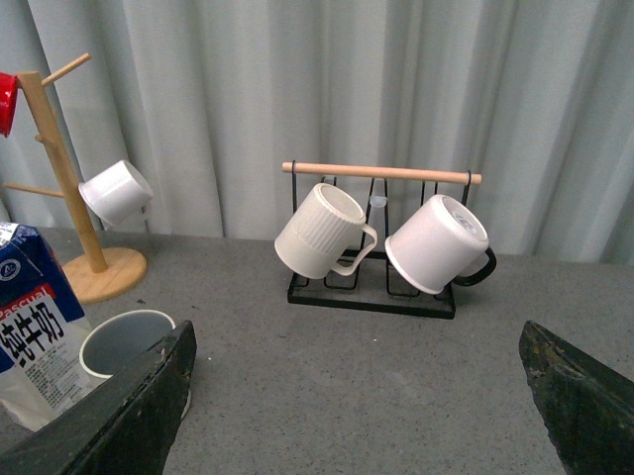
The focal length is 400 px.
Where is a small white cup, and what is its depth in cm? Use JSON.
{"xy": [329, 220], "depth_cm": 45.5}
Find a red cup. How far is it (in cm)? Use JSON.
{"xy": [7, 81], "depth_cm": 41.3}
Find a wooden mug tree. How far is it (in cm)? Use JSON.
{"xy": [100, 274], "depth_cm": 58.7}
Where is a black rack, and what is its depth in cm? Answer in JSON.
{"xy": [374, 289], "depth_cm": 56.7}
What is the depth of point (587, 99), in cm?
56.0
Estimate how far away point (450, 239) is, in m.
0.431
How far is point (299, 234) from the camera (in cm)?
47.5
